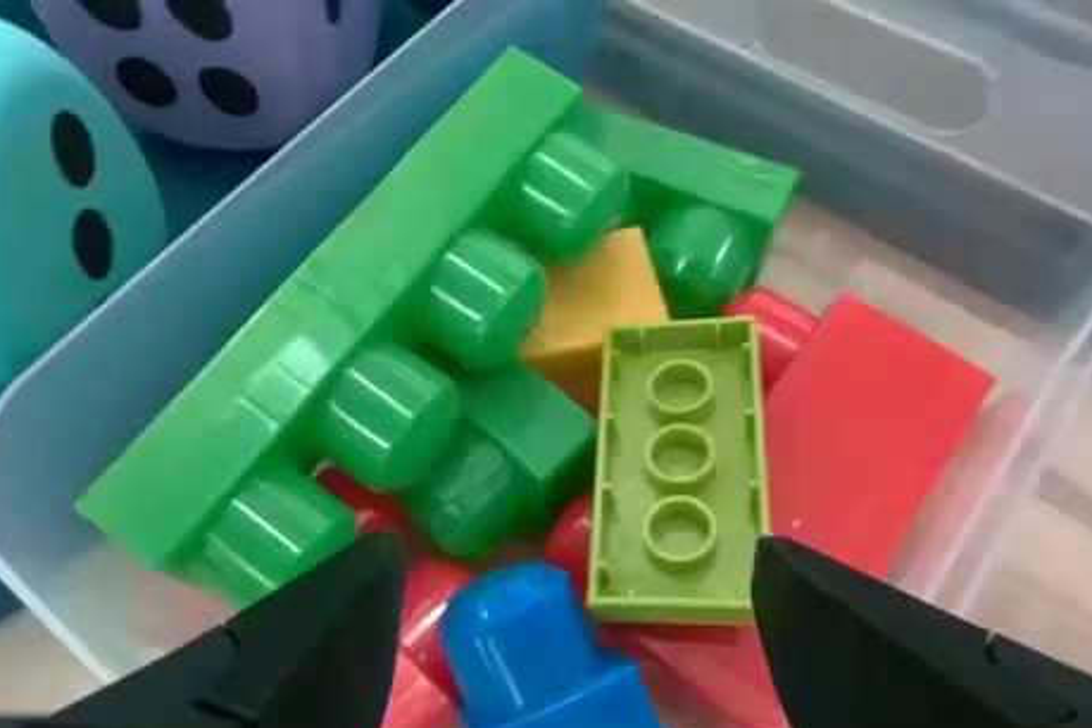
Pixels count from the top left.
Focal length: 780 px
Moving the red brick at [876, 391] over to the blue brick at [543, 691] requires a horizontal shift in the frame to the left.
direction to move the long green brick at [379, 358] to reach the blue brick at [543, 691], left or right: right
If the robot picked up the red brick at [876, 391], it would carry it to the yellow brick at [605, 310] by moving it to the left in the frame.
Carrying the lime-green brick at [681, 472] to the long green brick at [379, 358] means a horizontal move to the left in the frame.
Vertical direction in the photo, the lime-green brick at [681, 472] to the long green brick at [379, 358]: up.
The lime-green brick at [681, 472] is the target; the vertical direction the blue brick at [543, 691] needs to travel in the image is up.
